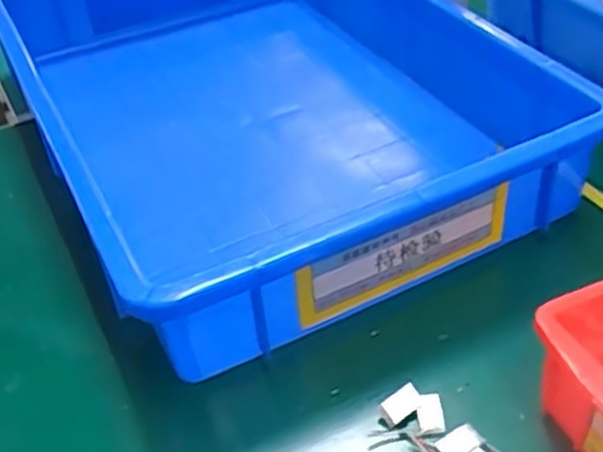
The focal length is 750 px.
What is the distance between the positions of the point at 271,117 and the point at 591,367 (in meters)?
0.306

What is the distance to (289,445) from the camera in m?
0.352

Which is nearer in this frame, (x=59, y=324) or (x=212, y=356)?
(x=212, y=356)

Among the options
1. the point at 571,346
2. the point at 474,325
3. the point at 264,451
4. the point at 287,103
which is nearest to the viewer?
the point at 571,346

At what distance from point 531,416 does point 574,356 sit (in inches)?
2.21

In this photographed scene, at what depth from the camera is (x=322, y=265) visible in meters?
0.364

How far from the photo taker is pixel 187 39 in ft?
2.008

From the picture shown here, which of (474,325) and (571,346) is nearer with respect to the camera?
(571,346)

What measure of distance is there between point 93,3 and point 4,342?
1.019 feet

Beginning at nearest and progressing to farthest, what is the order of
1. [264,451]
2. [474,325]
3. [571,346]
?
[571,346] < [264,451] < [474,325]

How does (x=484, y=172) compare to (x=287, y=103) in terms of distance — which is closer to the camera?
(x=484, y=172)

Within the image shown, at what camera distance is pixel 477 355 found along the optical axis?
0.382 m

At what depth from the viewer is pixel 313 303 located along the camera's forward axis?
1.237ft

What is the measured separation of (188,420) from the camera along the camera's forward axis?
0.364 meters

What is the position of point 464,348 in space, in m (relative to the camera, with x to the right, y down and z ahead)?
(0.085, 0.064, 0.386)

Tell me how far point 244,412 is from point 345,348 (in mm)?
60

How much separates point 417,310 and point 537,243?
91 millimetres

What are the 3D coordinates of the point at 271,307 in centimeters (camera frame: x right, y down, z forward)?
(-1.4, 3.8, 35.8)

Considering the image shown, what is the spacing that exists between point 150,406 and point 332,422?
0.089m

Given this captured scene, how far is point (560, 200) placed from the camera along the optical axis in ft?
1.386

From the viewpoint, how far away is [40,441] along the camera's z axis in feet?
1.189

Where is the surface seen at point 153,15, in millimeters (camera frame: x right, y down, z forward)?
(-118, -168, 607)

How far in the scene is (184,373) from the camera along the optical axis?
36.5 cm
